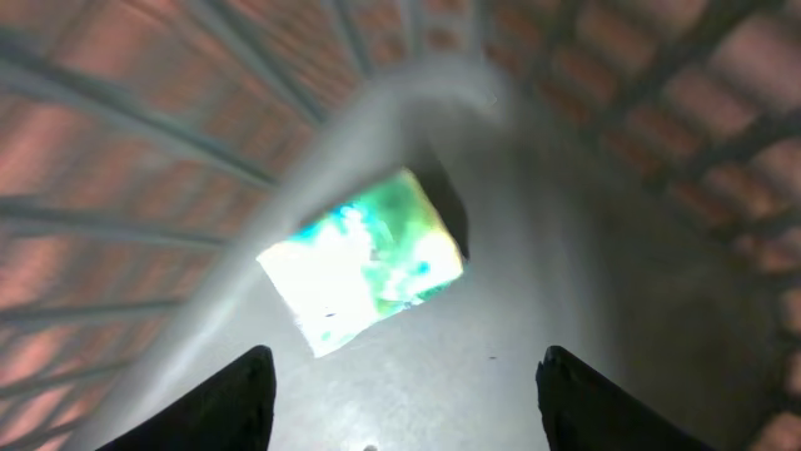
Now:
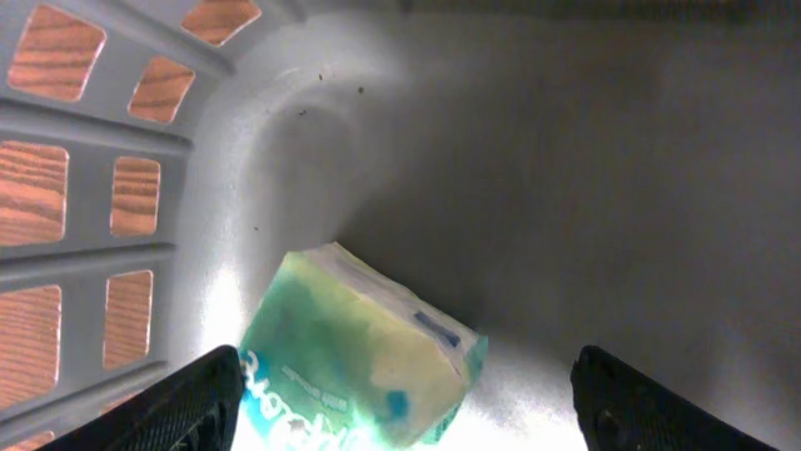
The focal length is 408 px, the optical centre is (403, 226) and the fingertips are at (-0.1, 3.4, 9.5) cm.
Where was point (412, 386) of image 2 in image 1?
[433, 262]
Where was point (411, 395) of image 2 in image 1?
[431, 265]
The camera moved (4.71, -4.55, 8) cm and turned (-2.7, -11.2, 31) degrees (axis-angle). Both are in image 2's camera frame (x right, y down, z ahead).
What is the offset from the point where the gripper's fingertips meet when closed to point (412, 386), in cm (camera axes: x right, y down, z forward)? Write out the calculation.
Same point in image 1: (433, 262)
Lens distortion: small
With the camera's turn undone = (433, 262) rotated by (2.7, 11.2, -31) degrees = (521, 202)
Disparity in y = 202 - 386 = -184 px
Pixels from centre = 202 - 226 = -24 px
Depth = (focal length * move down - pixels from centre * move ahead) / disparity = (408 * (-4.55) - (-24) * 8) / (-184) = (-1856.4 - (-192)) / (-184) = -1664.4 / (-184) = 9.0 cm
Right of the camera = (x - centre x) * depth / focal length = (412 - 403) * 9.0 / 408 = 0.2 cm
Down from the camera = (y - centre y) * depth / focal length = (386 - 226) * 9.0 / 408 = 3.5 cm
From the fingertips = (right, down, depth) - fingertips = (0.2, 3.5, 9.0) - (-0.1, 3.4, 9.5) = (0.3, 0.1, -0.5) cm
Would closing now pinch that exact spot? yes
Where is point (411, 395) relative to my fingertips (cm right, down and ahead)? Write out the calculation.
Same point in image 1: (431, 265)
Lens distortion: small
With the camera's turn undone = (431, 265) rotated by (2.7, 11.2, -31) degrees = (521, 205)
Disparity in y = 205 - 395 = -190 px
Pixels from centre = 205 - 226 = -21 px
Depth = (focal length * move down - pixels from centre * move ahead) / disparity = (408 * (-4.55) - (-21) * 8) / (-190) = (-1856.4 - (-168)) / (-190) = -1688.4 / (-190) = 8.9 cm
Right of the camera = (x - centre x) * depth / focal length = (411 - 403) * 8.9 / 408 = 0.2 cm
Down from the camera = (y - centre y) * depth / focal length = (395 - 226) * 8.9 / 408 = 3.7 cm
From the fingertips = (right, down, depth) - fingertips = (0.2, 3.7, 8.9) - (-0.1, 3.4, 9.5) = (0.3, 0.3, -0.6) cm
Would closing now pinch that exact spot? yes
